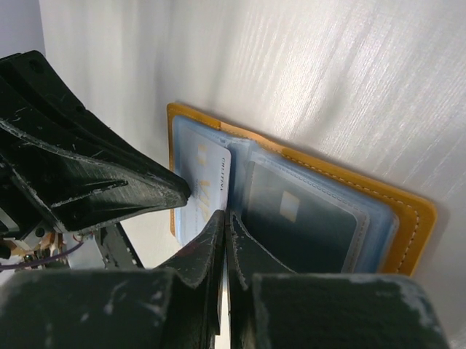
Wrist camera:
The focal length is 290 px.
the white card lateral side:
left
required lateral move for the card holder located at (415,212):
right
